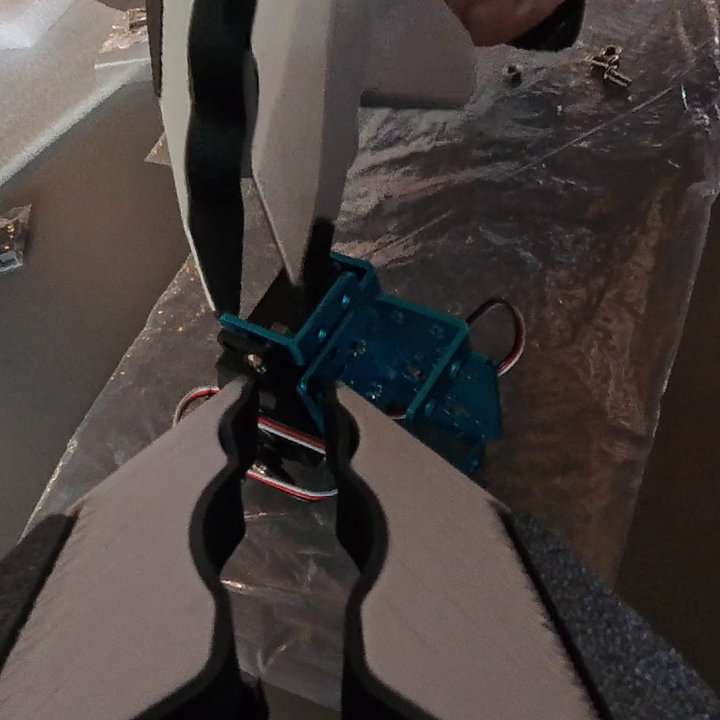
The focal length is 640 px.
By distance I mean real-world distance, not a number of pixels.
[request] Measure point 121,582 to point 650,257, straight line.
[reply] ~18.7 cm
[request] Measure point 478,179 to point 80,383, straight line.
[reply] ~16.4 cm
[request] Measure point 81,534 to point 412,122, straight line.
[reply] ~22.9 cm
[request] Say the depth of point 81,534.
[reply] Its depth is about 8.5 cm.
[request] How far away from the viewer does point 412,122 sit?
[reply] 27.3 cm or so.
